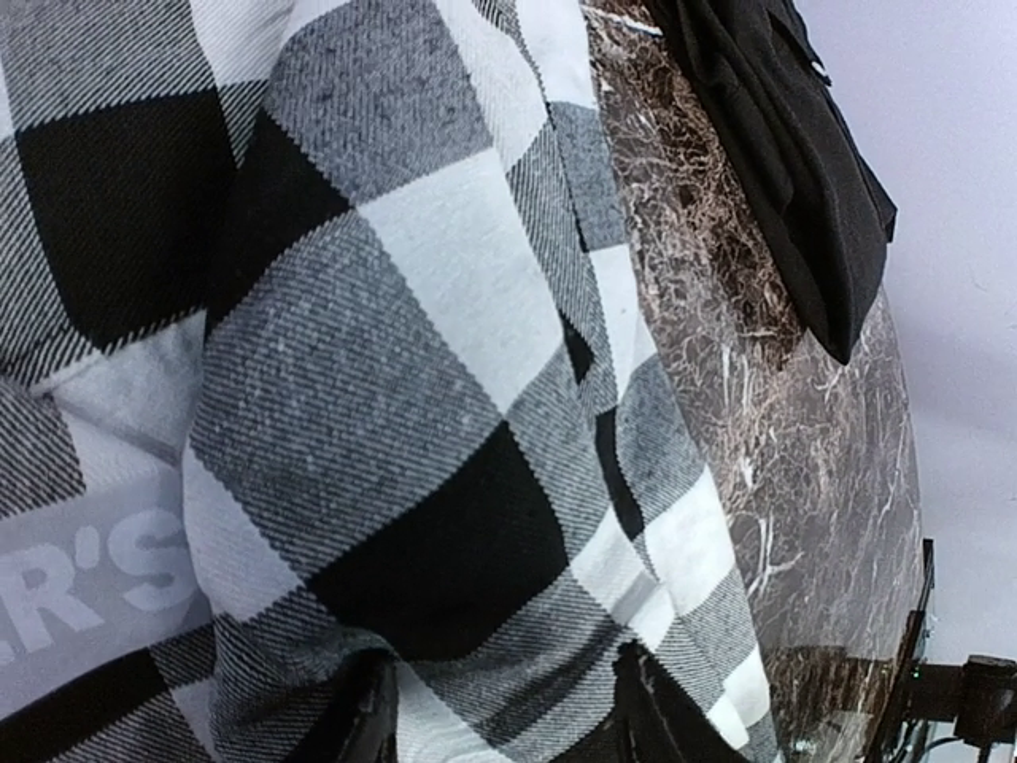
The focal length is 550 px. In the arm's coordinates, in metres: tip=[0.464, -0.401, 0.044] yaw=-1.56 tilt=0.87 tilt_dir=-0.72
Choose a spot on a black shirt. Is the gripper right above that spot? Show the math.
Black shirt: pixel (787, 175)
Spot straight below the gripper: (504, 671)
Gap right in the picture ≈ 0.168 m
Gap up in the picture ≈ 0.171 m
Picture right, in the arm's axes = (cos(yaw), sin(yaw)) = (cos(-1.56), sin(-1.56)) = (0.011, -1.000)
Picture up, in the arm's axes = (-sin(yaw), cos(yaw)) = (1.000, 0.011)
Move = gap right × picture right + gap up × picture up = 0.168 × (0.011, -1.000) + 0.171 × (1.000, 0.011) = (0.173, -0.166) m
Target = tip + move = (0.464, -0.401) + (0.173, -0.166) = (0.637, -0.567) m
Length of the move = √(0.173² + (-0.166)²) = 0.240 m
Lined up (within 0.02 m)? 0.240 ≥ 0.02, so no
